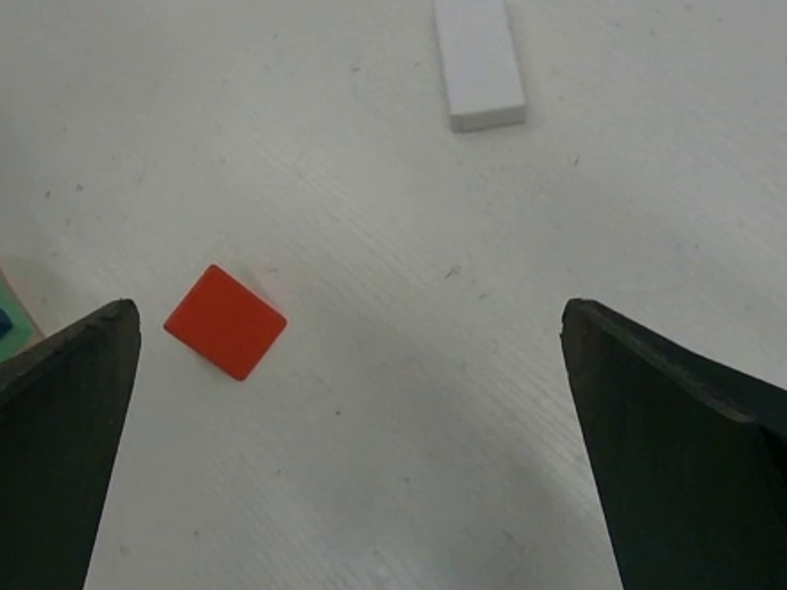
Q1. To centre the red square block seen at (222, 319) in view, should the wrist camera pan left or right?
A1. Left.

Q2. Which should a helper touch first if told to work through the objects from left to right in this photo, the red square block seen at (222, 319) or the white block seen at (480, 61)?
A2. The red square block.

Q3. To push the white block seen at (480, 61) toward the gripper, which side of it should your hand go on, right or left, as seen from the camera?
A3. Right.

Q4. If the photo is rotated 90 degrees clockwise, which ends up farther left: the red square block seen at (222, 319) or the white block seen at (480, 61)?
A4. The red square block.

